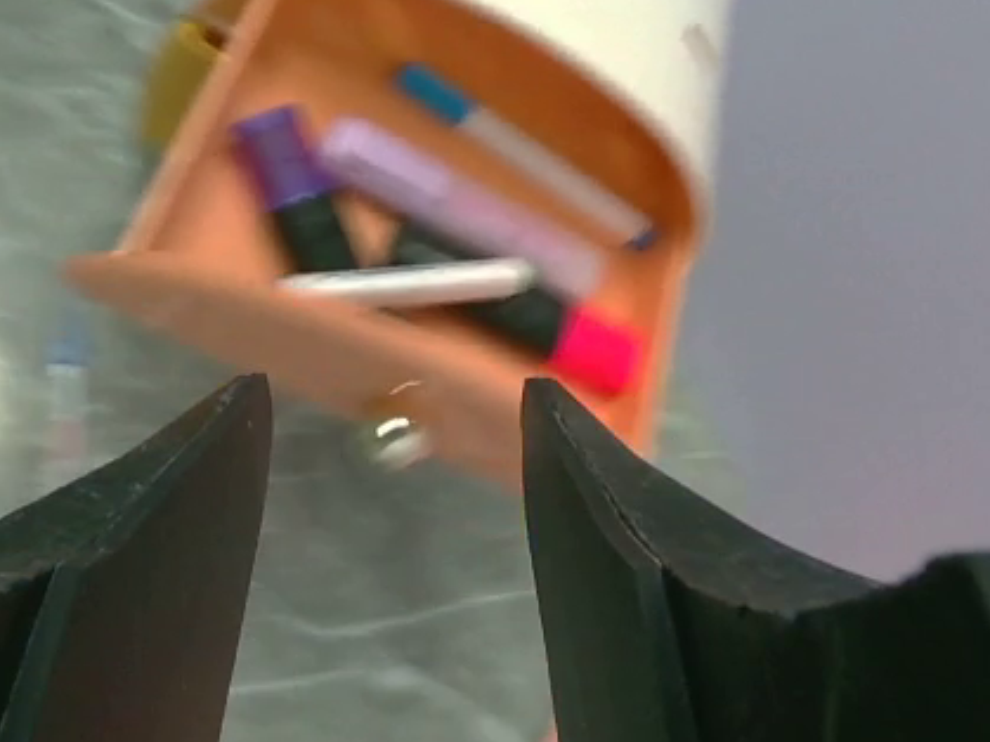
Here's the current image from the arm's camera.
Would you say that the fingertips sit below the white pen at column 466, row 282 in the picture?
Yes.

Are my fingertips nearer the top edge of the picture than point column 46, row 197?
No.

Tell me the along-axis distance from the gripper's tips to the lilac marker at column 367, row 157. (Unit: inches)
6.3 in more.

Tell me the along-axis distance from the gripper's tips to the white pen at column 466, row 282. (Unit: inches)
5.0 in more.

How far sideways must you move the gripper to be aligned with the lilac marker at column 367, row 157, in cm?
From here, 1.6 cm to the left.

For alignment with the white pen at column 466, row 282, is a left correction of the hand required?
no

